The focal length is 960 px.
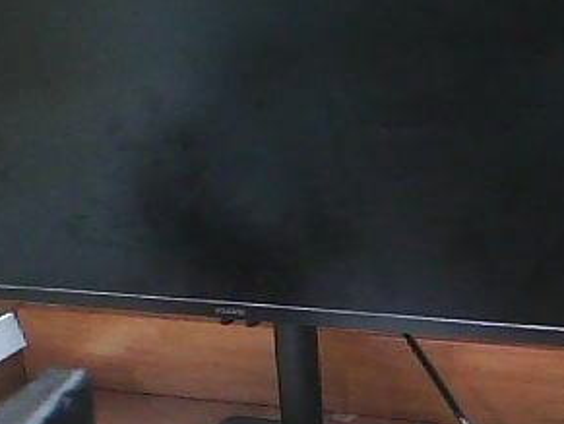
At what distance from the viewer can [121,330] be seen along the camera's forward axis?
97.6cm

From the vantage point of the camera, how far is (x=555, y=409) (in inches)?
31.97

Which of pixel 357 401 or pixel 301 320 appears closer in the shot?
pixel 301 320

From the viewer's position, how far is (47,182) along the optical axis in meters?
0.77

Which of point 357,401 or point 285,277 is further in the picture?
point 357,401

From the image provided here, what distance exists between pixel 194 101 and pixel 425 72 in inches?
6.88

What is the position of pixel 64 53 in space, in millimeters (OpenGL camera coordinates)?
(-160, 120, -738)

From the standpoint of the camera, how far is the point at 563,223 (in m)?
0.60

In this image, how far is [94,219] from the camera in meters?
0.76

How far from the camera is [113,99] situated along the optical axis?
72.8 cm

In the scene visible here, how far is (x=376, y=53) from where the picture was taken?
24.93 inches

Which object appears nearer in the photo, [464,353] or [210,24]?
[210,24]

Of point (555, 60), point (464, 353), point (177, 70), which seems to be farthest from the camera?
point (464, 353)

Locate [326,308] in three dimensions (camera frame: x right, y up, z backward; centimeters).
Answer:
(3.2, -6.9, -68.3)

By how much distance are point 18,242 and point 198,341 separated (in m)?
0.22

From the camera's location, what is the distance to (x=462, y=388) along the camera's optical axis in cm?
84.3

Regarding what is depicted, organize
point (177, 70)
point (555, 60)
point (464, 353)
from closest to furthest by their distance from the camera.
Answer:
point (555, 60) < point (177, 70) < point (464, 353)

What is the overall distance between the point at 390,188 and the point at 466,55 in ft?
0.34

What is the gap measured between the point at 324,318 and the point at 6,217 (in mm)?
278

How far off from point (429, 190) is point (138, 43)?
0.24 m

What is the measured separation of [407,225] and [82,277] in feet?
0.90

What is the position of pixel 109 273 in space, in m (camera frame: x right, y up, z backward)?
(-0.131, -0.047, -0.758)

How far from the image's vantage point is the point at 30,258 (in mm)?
789
